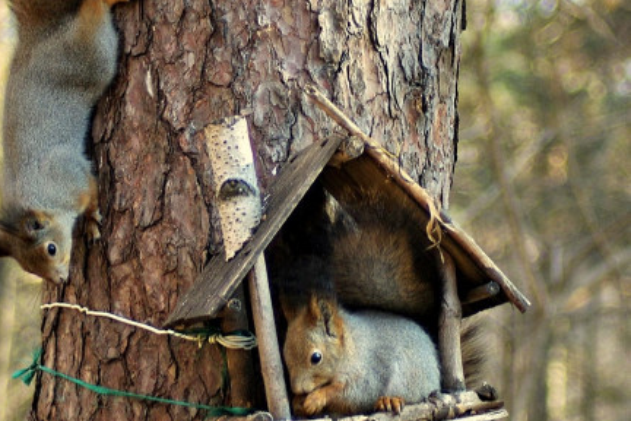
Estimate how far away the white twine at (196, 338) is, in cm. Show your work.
Endpoints: (40, 308), (256, 346)
Actual size ≈ 14.4 cm
Apparent size = √((256 - 40)² + (346 - 308)²) = 219 px
Focal length ≈ 3370 px
Distance = focal length × actual size / apparent size = 3370 × 14.4 / 219 = 221.6 cm
